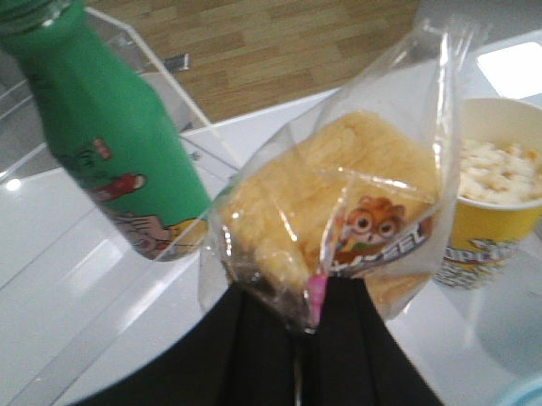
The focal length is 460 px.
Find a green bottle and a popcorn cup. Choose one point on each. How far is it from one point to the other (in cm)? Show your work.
Green bottle: at (109, 131), depth ≈ 23.6 cm
Popcorn cup: at (486, 233), depth ≈ 37.4 cm
Gap across the image ≈ 25.4 cm
Depth gap = 37.4 − 23.6 = 13.8 cm
Distance = √(gap across the image² + depth gap²) = √(25.4² + 13.8²) = 28.9 cm
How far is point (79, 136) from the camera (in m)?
0.23
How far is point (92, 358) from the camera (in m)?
0.51
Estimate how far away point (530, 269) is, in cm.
48.8
